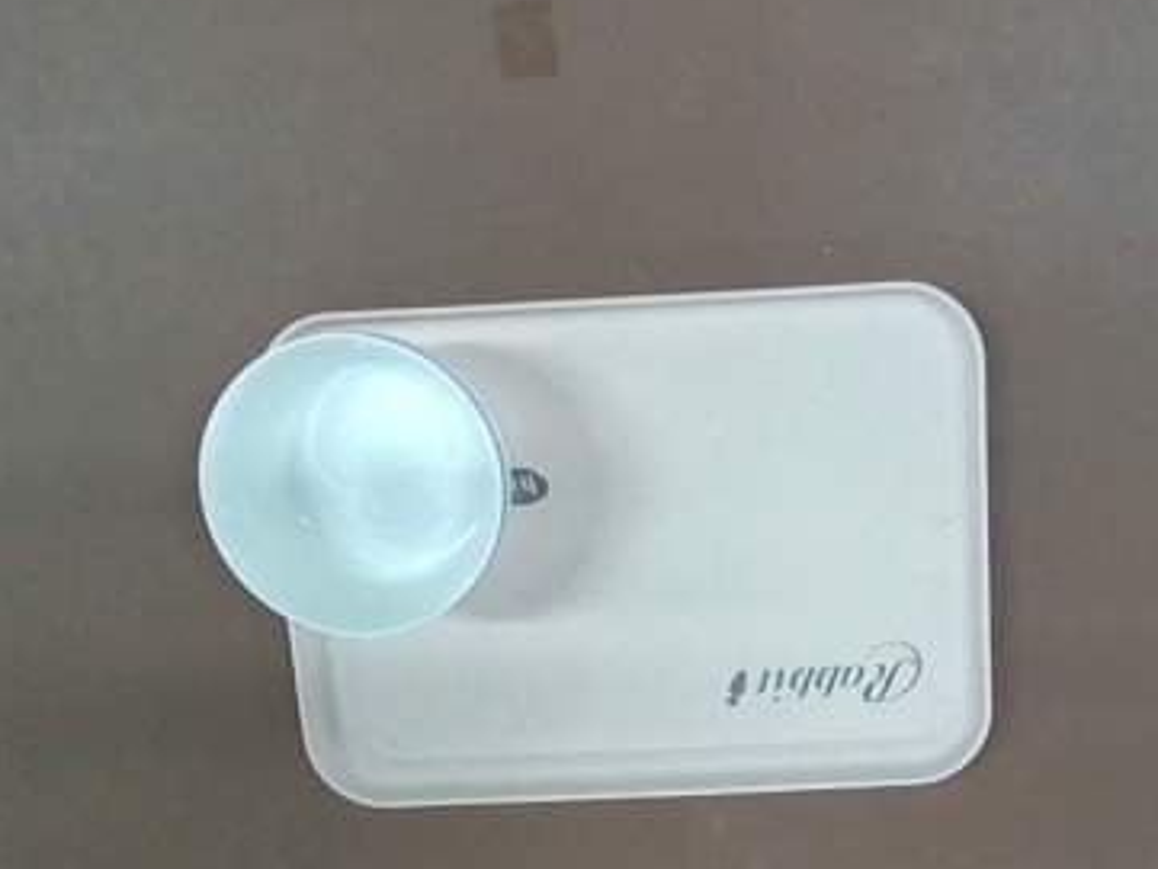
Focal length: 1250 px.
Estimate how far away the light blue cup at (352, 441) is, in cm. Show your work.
Actual size: about 11.8 cm
Opposite edges: (352, 335), (352, 633)
Apparent size = 633 - 335 = 298 px
Distance from the camera = focal length * actual size / apparent size = 1250 * 11.8 / 298 = 49.5 cm
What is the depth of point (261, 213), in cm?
51.8
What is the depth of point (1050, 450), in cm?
53.3
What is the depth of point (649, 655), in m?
0.553
